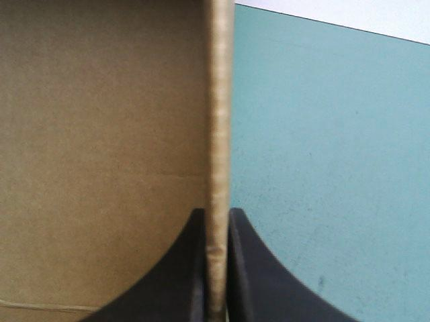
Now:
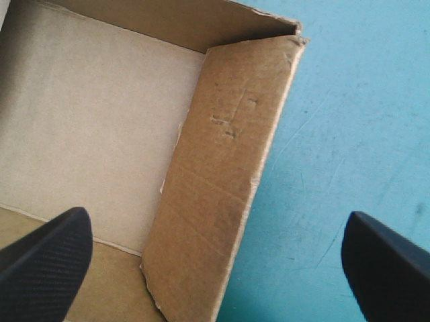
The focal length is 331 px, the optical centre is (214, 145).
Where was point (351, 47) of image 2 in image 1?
[262, 164]
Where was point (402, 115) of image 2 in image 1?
[299, 208]
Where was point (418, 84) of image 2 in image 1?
[308, 188]
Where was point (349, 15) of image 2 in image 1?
[259, 145]
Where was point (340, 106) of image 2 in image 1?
[258, 203]
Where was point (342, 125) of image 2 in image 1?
[259, 216]
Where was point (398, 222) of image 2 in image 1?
hidden
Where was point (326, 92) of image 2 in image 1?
[248, 193]
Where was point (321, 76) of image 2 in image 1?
[243, 183]
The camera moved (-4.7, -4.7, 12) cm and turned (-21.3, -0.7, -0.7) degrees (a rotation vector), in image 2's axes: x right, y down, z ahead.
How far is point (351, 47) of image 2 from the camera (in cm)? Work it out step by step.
Same point in image 1: (262, 164)
Lens distortion: small
Corrected for the turn = (262, 164) rotated by (21.3, 0.7, 0.7) degrees = (269, 38)
Disparity in x = 269 - 351 = -82 px
Pixels from centre = 269 - 214 = 55 px
Depth = (focal length * move right - pixels from centre * move ahead) / disparity = (331 * (-4.7) - 55 * 12) / (-82) = (-1555.7 - 660) / (-82) = -2215.7 / (-82) = 27.0 cm
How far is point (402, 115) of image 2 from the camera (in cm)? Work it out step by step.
Same point in image 1: (299, 208)
Lens distortion: small
Corrected for the turn = (299, 208) rotated by (21.3, 0.7, 0.7) degrees = (303, 85)
Disparity in x = 303 - 402 = -99 px
Pixels from centre = 303 - 214 = 89 px
Depth = (focal length * move right - pixels from centre * move ahead) / disparity = (331 * (-4.7) - 89 * 12) / (-99) = (-1555.7 - 1068) / (-99) = -2623.7 / (-99) = 26.5 cm
